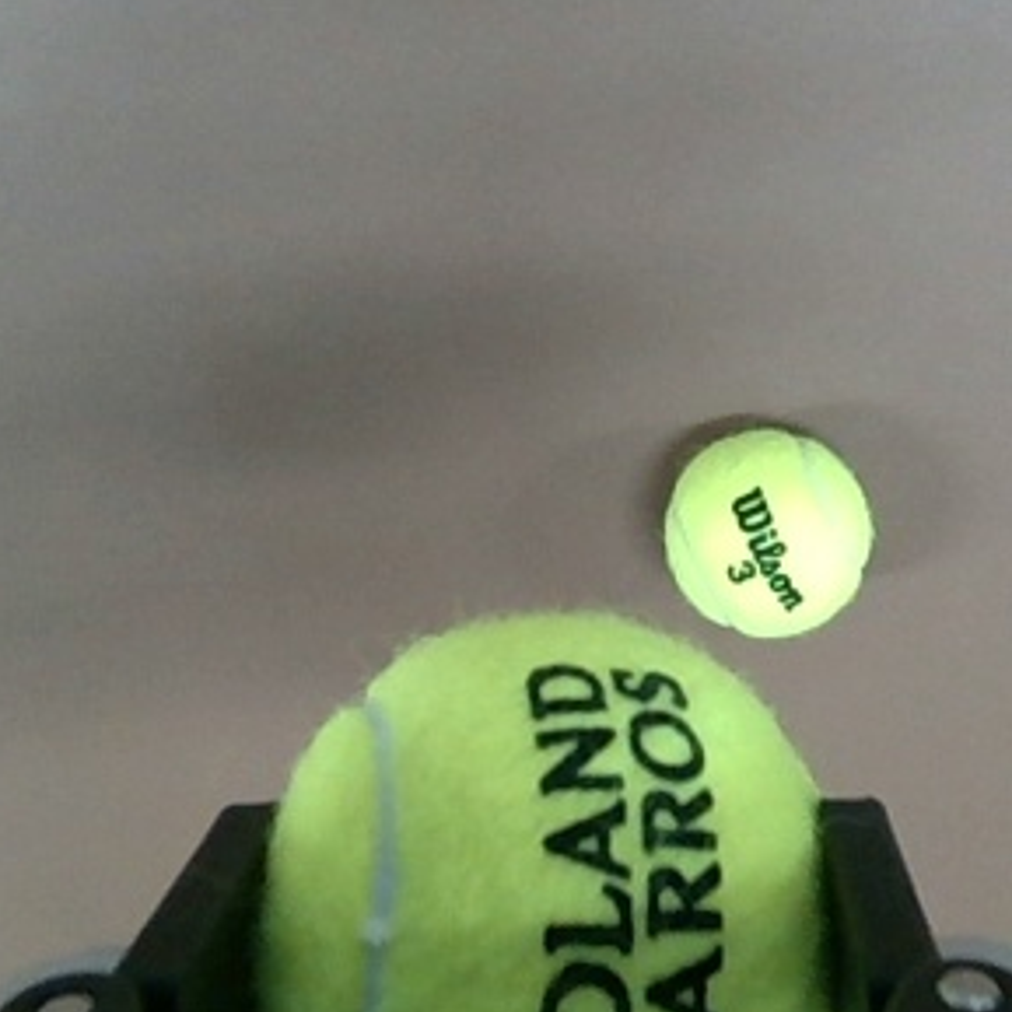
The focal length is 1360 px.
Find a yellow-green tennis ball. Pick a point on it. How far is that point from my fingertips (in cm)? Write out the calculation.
Where the fingertips would meet: at (552, 856), depth: about 16.4 cm
Yellow-green tennis ball: at (544, 954), depth: about 11.5 cm
Forward = object depth - fingertip depth = 11.5 - 16.4 = -4.9 cm
Right of the fingertips: about 0.2 cm
Down from the fingertips: about -0.9 cm
Straight-line distance = sqrt(forward^2 + right^2 + down^2) = sqrt((-4.9)^2 + 0.2^2 + (-0.9)^2) = 5.0 cm
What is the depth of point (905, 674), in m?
0.509
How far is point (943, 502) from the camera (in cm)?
48.2
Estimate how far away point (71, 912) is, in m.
0.566
